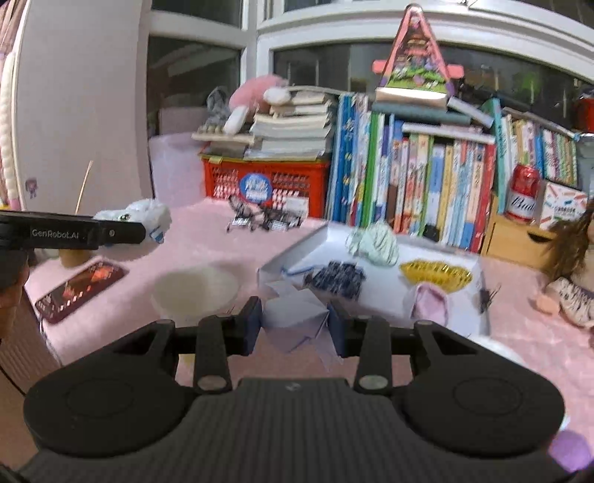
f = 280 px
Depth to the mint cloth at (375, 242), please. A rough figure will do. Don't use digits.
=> Forty-four centimetres.
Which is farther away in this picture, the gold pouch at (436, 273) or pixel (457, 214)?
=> Pixel (457, 214).
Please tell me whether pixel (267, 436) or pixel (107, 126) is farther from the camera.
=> Pixel (107, 126).
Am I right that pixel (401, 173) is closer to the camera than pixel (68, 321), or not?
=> Nope.
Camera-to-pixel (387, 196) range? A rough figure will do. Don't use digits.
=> Fifty-nine centimetres.
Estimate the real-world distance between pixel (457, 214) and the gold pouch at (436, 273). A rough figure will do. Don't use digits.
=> Thirty centimetres.
